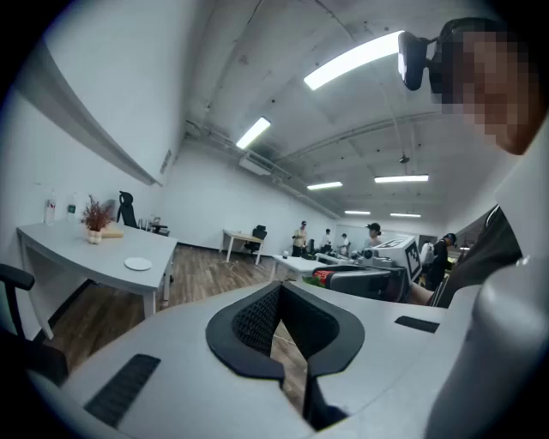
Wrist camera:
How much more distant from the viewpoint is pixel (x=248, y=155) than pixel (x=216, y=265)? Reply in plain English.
0.68m.
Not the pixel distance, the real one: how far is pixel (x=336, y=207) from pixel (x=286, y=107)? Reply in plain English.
It's about 5.65m.
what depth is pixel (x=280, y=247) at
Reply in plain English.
I'd say 5.27m.
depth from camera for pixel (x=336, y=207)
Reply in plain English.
Estimated at 6.55m.
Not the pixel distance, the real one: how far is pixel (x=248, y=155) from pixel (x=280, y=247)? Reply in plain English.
3.64m
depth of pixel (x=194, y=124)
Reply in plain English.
Estimated at 2.39m.
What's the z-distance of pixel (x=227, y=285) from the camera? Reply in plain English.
About 2.02m.
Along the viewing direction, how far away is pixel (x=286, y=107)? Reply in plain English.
1.97m or so.
